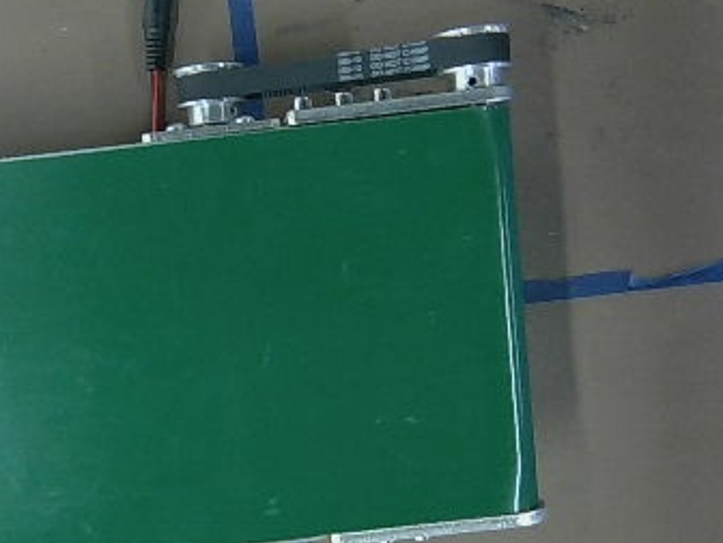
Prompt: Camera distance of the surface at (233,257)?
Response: 359 mm

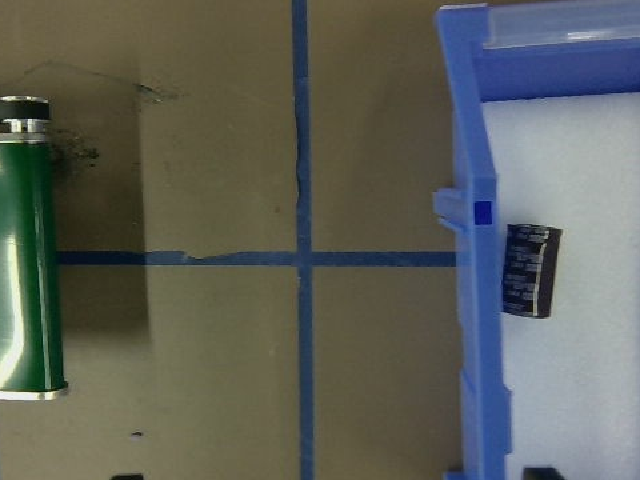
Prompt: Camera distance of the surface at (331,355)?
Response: 422 mm

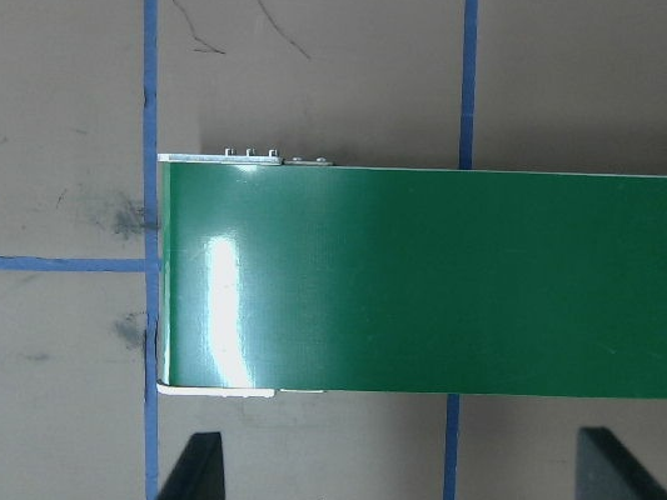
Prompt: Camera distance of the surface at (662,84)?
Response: 430 mm

